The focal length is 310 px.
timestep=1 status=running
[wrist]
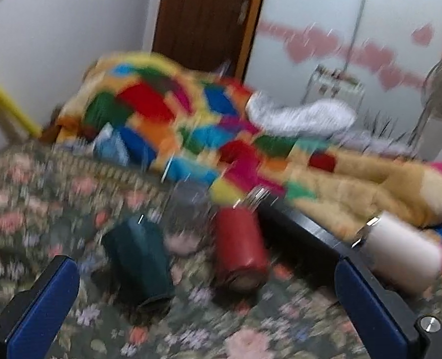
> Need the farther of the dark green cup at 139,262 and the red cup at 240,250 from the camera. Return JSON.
{"result": "red cup"}
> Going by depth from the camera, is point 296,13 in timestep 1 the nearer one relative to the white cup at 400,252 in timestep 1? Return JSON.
{"result": false}
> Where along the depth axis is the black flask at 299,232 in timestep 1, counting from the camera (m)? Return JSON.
{"result_m": 0.397}
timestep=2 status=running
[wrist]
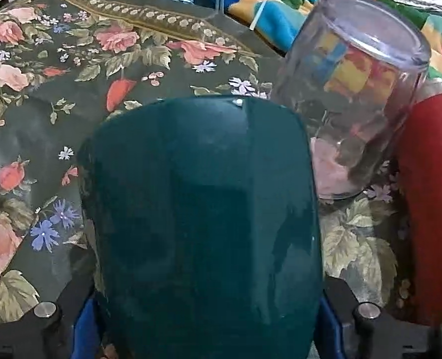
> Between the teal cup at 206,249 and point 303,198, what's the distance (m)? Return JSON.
{"result_m": 0.029}
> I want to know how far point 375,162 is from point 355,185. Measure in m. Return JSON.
{"result_m": 0.017}
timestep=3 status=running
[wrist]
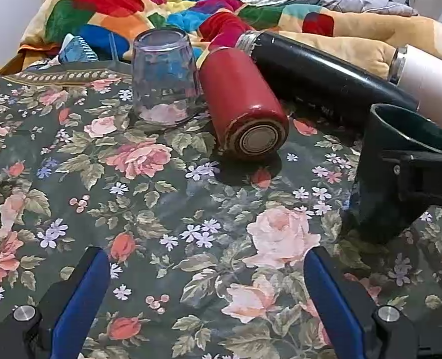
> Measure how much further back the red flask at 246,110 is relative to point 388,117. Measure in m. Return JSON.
{"result_m": 0.047}
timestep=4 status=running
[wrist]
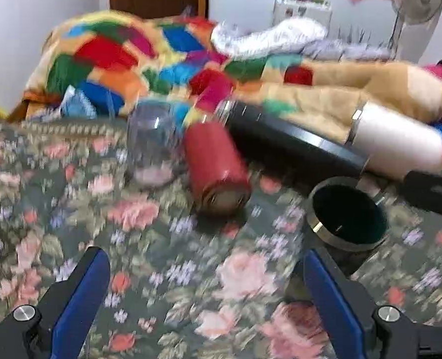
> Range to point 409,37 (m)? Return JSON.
{"result_m": 1.817}
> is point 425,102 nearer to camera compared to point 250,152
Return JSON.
{"result": false}
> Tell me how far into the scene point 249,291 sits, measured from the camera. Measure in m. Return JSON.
{"result_m": 0.270}
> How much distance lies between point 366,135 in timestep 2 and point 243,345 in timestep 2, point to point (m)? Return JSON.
{"result_m": 0.097}
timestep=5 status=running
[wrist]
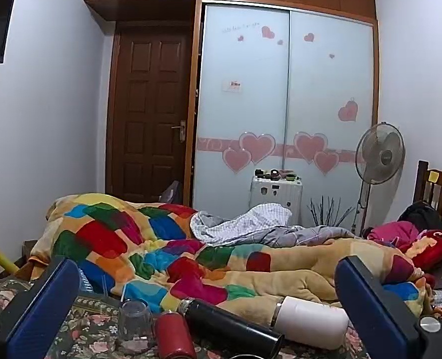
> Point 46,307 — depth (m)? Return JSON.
{"result_m": 0.085}
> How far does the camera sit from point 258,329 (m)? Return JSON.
{"result_m": 0.483}
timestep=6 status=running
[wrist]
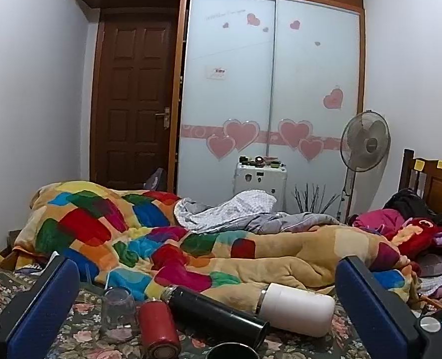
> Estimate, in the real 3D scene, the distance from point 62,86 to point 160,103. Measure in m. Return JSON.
{"result_m": 0.963}
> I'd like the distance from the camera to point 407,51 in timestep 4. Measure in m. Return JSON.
{"result_m": 1.866}
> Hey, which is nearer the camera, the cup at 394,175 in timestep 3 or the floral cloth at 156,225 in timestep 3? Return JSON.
{"result": "cup"}
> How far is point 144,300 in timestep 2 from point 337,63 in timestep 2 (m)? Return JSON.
{"result_m": 0.100}
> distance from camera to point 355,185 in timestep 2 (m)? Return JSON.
{"result_m": 0.145}
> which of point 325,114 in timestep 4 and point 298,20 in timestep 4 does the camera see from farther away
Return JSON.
{"result": "point 298,20 in timestep 4"}
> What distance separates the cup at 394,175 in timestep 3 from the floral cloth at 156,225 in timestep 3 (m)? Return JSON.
{"result_m": 0.167}
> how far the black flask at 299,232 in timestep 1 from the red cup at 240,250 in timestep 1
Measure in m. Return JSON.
{"result_m": 0.097}
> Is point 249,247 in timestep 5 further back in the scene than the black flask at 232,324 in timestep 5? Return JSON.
{"result": true}
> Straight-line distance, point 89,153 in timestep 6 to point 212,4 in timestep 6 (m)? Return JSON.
{"result_m": 1.884}
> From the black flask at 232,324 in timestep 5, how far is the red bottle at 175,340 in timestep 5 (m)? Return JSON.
{"result_m": 0.106}
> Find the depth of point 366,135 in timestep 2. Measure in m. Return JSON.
{"result_m": 0.119}
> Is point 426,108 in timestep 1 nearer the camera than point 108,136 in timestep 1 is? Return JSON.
{"result": false}
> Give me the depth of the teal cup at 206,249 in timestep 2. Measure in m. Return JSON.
{"result_m": 0.064}
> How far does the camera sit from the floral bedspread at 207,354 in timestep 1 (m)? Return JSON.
{"result_m": 0.283}
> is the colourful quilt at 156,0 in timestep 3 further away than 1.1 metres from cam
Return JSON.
{"result": false}
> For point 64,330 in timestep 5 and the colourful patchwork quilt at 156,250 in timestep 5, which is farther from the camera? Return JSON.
{"result": "colourful patchwork quilt at 156,250 in timestep 5"}
